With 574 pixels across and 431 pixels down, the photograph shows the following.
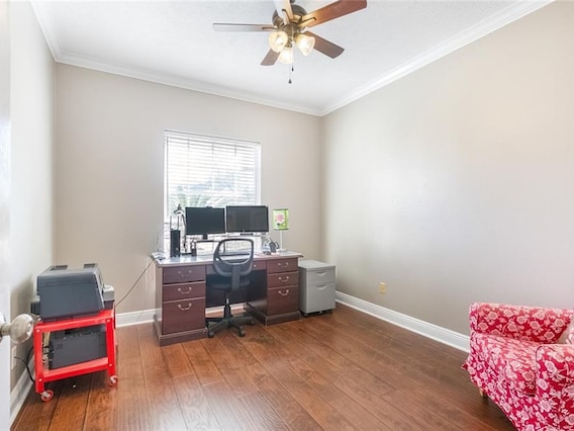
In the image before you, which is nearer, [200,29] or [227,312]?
[200,29]

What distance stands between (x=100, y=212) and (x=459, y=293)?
3642 millimetres

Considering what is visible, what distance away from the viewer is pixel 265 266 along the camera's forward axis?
3.33 metres

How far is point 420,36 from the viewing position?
2670 mm

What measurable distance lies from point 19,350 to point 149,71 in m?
2.82

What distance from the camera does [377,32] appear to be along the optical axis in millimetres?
2600

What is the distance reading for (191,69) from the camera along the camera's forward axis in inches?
127

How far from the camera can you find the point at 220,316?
353 centimetres

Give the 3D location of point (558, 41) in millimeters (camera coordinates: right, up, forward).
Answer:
(1942, 1240, 2116)

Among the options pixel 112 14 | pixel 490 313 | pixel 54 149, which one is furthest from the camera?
pixel 54 149

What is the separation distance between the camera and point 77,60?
296 cm

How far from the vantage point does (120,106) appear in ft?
10.5

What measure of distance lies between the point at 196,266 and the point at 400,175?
7.79 ft

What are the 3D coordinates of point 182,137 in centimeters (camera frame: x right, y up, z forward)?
(-127, 95, 357)

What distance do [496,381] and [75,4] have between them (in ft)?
12.7

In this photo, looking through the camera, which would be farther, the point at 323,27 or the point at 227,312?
the point at 227,312

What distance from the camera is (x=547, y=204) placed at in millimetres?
2171

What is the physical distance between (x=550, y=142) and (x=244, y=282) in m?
2.83

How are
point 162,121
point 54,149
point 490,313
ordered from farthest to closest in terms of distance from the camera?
point 162,121
point 54,149
point 490,313

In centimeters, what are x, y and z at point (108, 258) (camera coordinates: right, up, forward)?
(-190, -46, 313)

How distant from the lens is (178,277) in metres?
2.81

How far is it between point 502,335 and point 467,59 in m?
2.31
